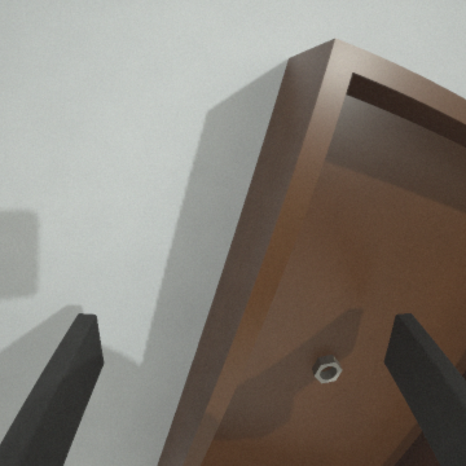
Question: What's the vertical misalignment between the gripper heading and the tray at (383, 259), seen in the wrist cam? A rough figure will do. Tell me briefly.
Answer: Around 2 cm up, I think.

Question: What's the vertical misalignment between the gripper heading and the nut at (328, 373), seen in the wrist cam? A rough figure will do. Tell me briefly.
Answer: Around 3 cm down, I think.

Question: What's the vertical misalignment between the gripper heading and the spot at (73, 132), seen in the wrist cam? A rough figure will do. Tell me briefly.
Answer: Around 6 cm up, I think.

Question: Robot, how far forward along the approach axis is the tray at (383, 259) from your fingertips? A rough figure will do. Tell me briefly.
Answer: Around 2 cm forward.

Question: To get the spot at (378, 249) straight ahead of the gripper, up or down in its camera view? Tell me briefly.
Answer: Up in the wrist-cam view.

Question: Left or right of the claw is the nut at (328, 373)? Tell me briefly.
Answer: Right for the nut at (328, 373).

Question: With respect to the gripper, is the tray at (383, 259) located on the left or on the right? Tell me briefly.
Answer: Looks like right.

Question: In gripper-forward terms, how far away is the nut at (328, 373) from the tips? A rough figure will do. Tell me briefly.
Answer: 2 cm from the fingertips.

